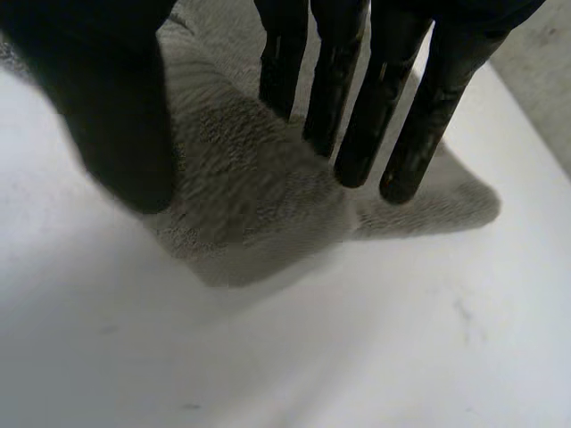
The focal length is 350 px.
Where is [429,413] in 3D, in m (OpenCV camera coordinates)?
(0.083, 0.115, 0.198)

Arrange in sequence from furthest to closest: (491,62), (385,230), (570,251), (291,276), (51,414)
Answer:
(491,62)
(570,251)
(385,230)
(291,276)
(51,414)

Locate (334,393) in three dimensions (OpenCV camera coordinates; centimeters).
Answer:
(2.6, 9.1, 17.4)

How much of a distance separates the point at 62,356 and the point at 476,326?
0.253 meters

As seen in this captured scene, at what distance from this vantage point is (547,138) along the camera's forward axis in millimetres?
501

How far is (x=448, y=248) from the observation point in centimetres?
27.1

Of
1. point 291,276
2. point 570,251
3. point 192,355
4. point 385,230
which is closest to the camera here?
point 192,355

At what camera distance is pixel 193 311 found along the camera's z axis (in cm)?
15.7

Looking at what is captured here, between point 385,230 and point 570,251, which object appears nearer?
point 385,230

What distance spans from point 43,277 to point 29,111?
7.7cm

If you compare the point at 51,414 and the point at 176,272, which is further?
the point at 176,272

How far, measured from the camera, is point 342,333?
0.191 m

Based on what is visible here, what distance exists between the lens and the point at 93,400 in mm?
126

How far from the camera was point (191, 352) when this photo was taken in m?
0.149

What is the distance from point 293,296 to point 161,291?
6.8 cm

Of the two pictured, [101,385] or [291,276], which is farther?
[291,276]

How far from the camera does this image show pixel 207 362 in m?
0.151

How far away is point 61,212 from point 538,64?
600 mm

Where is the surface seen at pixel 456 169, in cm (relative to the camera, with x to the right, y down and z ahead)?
(14.5, -3.5, 29.3)

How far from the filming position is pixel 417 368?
0.207 meters

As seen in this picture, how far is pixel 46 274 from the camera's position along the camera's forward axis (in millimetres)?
135

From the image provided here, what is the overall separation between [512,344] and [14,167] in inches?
13.00

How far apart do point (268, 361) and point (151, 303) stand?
60 mm
